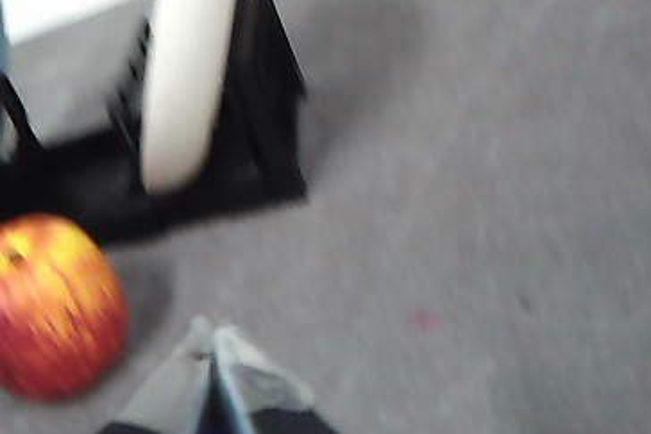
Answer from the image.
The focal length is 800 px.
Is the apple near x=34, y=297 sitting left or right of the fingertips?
Left
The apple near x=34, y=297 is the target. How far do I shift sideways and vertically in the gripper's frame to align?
Left 7.2 centimetres / down 8.5 centimetres
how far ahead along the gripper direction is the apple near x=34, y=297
About 17.3 centimetres
